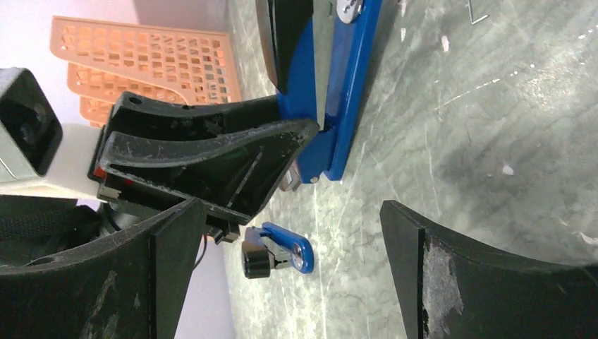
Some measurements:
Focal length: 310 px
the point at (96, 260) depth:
0.076 m.
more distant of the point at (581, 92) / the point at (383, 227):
The point at (383, 227).
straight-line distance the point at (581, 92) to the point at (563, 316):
0.088 m.
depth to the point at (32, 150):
0.147 m.
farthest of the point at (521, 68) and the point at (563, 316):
The point at (521, 68).
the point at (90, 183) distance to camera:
0.171 m.
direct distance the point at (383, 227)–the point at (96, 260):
0.112 m.
